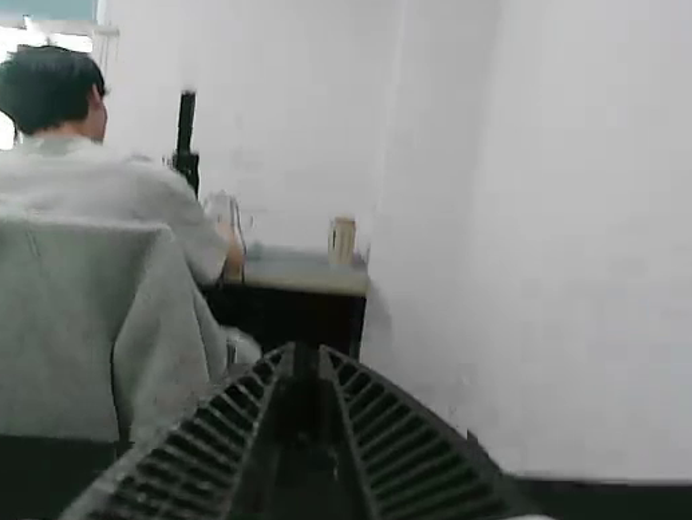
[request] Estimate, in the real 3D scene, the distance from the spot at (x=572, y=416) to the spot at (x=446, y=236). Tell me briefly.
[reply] Just about 0.83 m.
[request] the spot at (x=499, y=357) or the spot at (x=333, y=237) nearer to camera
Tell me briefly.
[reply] That's the spot at (x=499, y=357).
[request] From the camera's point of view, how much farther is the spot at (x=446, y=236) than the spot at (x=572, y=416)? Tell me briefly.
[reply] It's 0.73 m farther away.
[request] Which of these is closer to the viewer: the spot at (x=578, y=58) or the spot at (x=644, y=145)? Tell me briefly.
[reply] The closer one is the spot at (x=644, y=145).
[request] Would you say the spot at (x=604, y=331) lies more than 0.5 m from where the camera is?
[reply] yes
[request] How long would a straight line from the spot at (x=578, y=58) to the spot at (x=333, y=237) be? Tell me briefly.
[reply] The distance is about 1.24 m.
